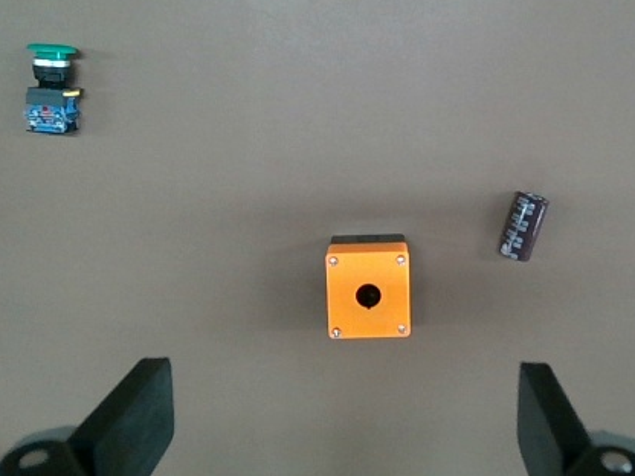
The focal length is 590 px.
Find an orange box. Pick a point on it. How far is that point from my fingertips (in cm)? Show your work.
Where the fingertips would meet: at (351, 377), depth: about 16.4 cm
Orange box: at (367, 267), depth: about 51.2 cm
Ahead = object depth - fingertip depth = 51.2 - 16.4 = 34.8 cm
Right of the fingertips: about -0.9 cm
Down from the fingertips: about 3.1 cm
Distance = sqrt(ahead^2 + right^2 + down^2) = sqrt(34.8^2 + (-0.9)^2 + 3.1^2) = 34.9 cm
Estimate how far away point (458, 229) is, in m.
0.572
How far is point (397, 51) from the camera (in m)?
0.546
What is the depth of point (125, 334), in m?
0.580
